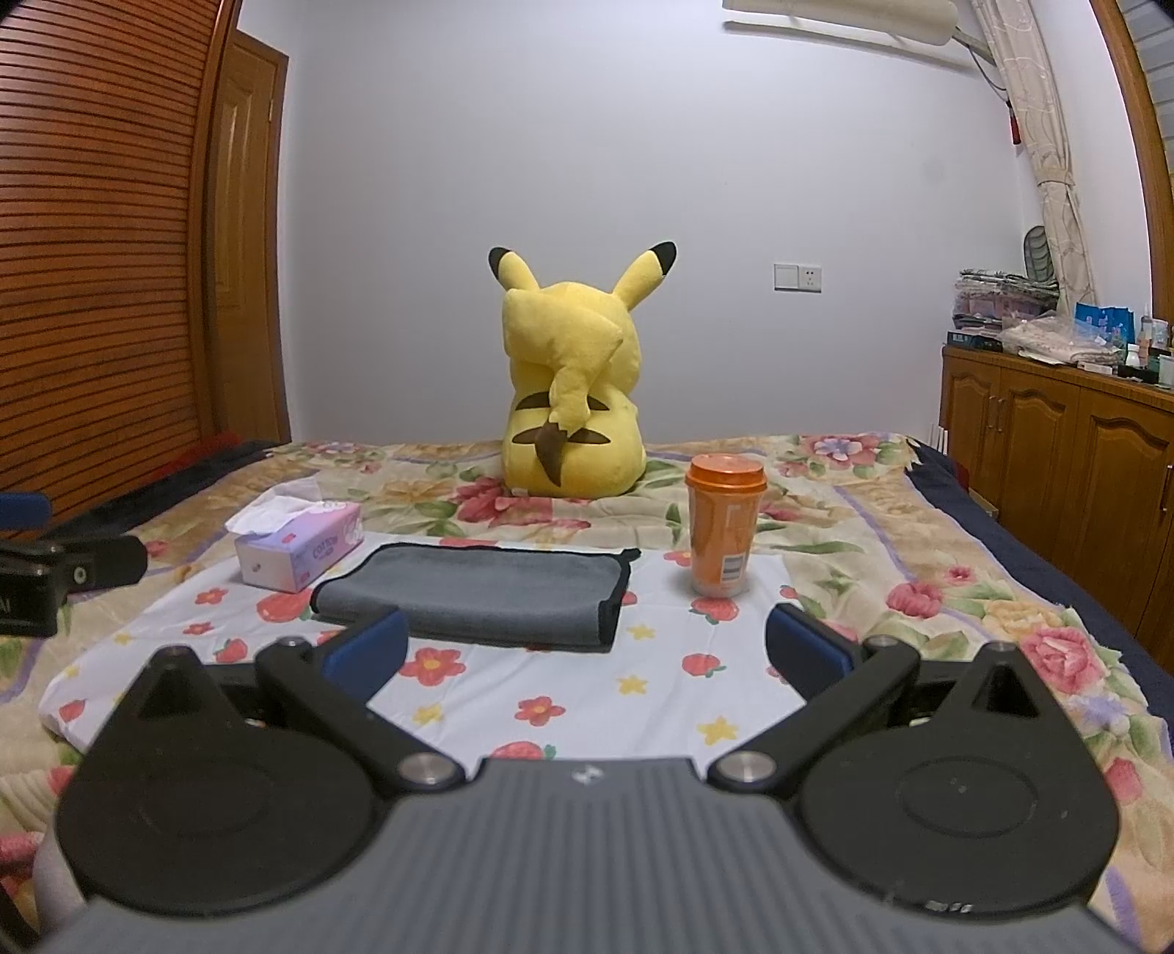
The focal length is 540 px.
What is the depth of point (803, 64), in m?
1.410
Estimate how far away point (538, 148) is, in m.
1.623
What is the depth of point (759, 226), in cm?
163.0
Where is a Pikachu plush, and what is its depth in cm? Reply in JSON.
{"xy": [569, 382], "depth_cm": 80.9}
